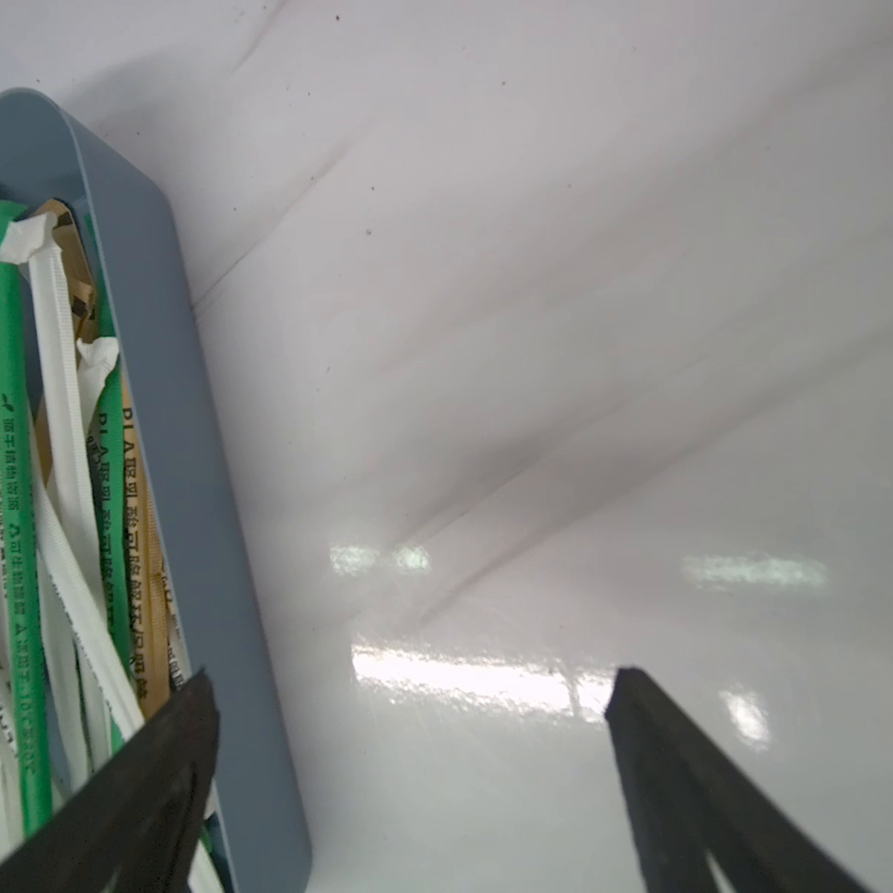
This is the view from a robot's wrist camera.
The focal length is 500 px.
[request] sideways and vertical correction to aim the gripper at the straws @ (13, 465) (m)? Answer in JSON. Positive means left and down.
[reply] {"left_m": 0.123, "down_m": -0.013}
[request] Along the approach axis only, how far from the fingertips to the straws @ (13, 465) (m)? Answer in JSON.
[reply] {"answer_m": 0.069}
